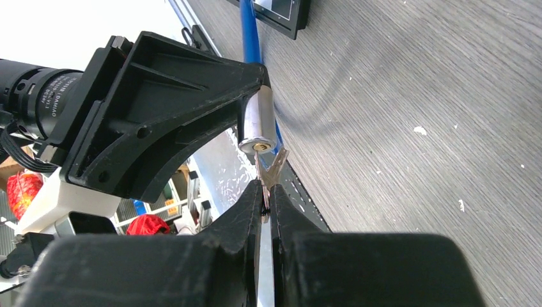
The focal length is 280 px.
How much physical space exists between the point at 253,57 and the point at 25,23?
67.9 cm

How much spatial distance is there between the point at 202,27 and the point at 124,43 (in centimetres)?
41.7

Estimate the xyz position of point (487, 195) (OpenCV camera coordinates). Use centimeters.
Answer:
(15.2, 2.9, 19.3)

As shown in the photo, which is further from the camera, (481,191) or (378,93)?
(378,93)

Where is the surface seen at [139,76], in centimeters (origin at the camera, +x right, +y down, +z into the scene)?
(-8.4, -4.9, 17.3)

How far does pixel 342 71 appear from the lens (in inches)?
10.78

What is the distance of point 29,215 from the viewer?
16.2cm

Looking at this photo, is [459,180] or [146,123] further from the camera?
[459,180]

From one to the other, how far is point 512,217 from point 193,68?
235mm

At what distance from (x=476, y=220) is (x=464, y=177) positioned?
0.110ft

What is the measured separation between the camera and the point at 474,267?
215 mm

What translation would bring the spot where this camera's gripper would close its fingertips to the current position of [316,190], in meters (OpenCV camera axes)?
(0.062, 0.031, 0.221)

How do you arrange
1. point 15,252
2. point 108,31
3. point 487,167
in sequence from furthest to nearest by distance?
point 108,31
point 487,167
point 15,252

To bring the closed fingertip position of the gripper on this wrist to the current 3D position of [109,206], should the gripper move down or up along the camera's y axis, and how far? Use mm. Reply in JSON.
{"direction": "down", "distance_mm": 21}

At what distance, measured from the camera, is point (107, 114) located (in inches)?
6.24

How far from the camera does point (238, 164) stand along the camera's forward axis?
1.896 feet

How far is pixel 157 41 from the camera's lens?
0.174m

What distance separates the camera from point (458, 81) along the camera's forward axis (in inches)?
7.41

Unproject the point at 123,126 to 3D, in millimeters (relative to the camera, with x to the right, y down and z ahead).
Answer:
(-87, -16, 161)

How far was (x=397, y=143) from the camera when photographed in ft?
0.800

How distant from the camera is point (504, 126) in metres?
0.173

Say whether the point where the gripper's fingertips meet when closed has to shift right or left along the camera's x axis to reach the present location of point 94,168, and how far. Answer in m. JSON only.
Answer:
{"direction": "left", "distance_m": 0.093}

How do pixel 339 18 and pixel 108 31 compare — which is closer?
pixel 339 18

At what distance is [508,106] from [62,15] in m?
0.812

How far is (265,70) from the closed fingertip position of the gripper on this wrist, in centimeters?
7.8

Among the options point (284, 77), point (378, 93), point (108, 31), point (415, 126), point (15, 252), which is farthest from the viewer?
point (108, 31)

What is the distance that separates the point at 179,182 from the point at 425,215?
3899 millimetres
